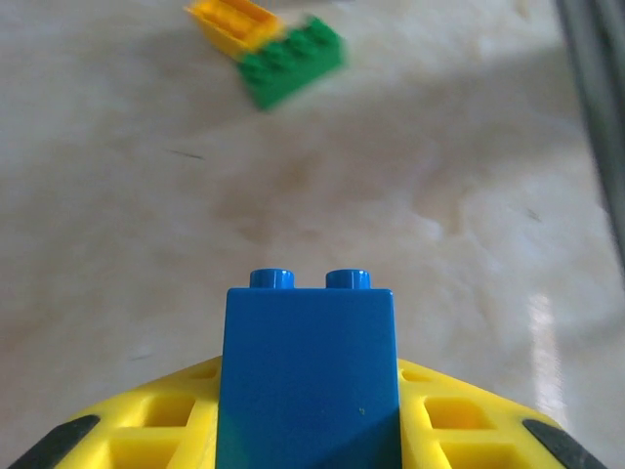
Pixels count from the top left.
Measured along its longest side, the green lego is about 2.5 in.
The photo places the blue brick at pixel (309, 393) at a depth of 2.6 in.
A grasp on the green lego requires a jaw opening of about 1.2 in.
